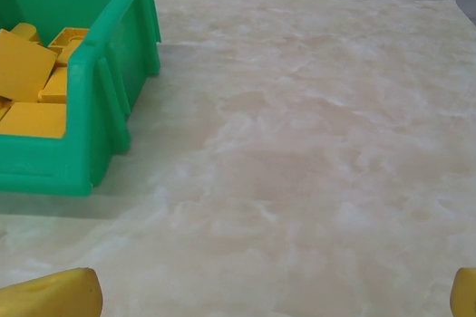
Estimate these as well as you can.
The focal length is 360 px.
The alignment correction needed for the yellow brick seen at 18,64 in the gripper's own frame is 0.161 m left and 0.026 m up.
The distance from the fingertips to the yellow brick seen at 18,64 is 0.225 m.
